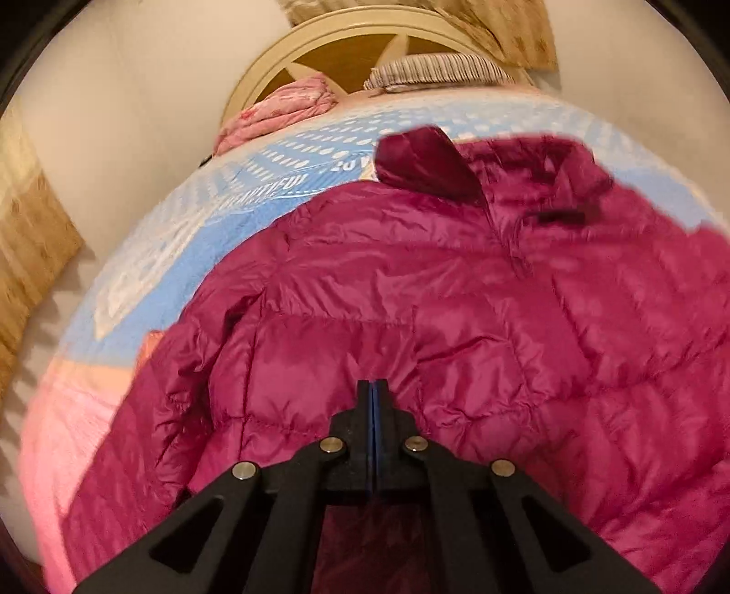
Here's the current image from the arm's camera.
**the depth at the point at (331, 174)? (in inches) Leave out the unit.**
14.3

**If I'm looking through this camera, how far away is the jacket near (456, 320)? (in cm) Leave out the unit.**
14.0

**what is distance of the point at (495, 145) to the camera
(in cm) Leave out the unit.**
23.1

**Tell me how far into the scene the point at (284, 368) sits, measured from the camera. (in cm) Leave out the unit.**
12.8

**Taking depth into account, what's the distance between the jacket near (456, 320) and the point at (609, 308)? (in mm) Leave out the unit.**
96

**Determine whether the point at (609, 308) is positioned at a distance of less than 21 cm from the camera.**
yes

